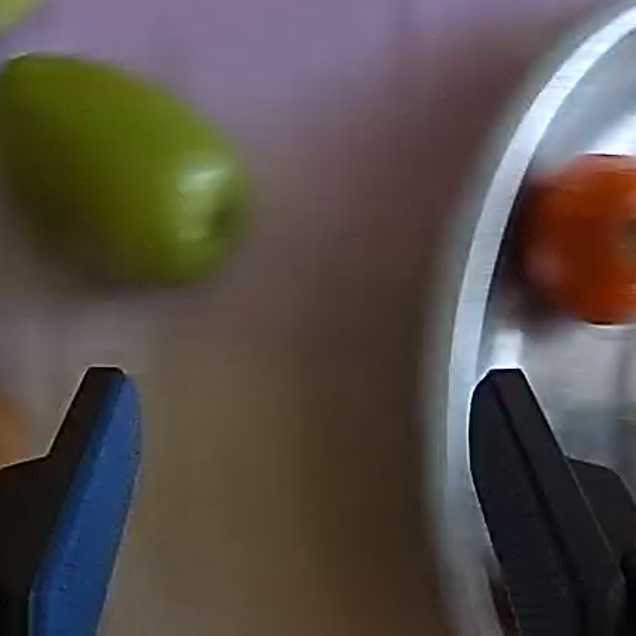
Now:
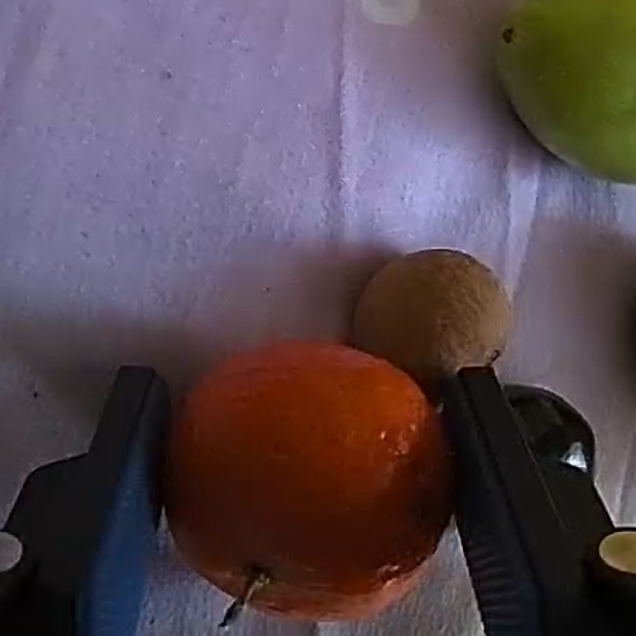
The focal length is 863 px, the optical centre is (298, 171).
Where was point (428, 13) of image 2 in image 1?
out of view
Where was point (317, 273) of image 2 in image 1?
out of view
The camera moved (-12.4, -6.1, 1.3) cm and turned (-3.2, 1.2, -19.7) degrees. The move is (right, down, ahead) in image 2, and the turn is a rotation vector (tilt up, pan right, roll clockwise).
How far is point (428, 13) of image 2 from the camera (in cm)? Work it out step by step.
In image 1: out of view, so can't triangulate
Depth ≈ 15.0 cm
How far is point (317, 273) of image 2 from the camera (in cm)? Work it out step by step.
In image 1: out of view, so can't triangulate
Depth ≈ 13.5 cm
